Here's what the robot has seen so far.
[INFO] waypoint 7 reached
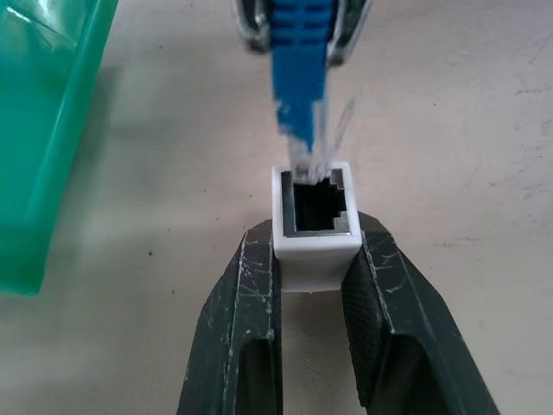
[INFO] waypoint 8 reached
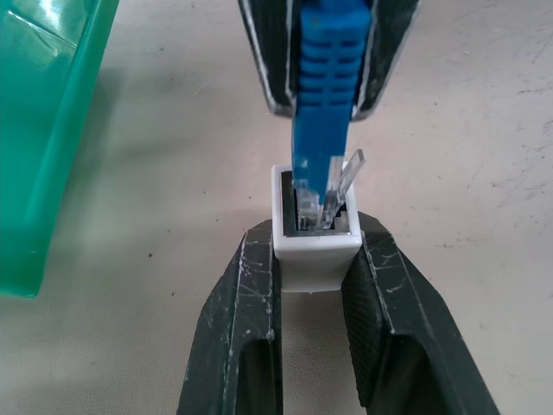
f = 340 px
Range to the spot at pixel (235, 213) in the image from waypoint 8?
11.0 centimeters.
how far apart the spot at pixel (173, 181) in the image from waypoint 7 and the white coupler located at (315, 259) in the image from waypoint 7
5.9 centimeters.
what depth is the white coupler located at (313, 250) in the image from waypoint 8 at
7.3 centimeters.
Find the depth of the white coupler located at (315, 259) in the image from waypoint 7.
7.6 centimeters.
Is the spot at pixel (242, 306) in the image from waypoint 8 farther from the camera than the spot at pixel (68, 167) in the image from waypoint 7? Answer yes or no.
No.
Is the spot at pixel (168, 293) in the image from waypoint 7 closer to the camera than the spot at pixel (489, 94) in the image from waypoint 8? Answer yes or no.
Yes.
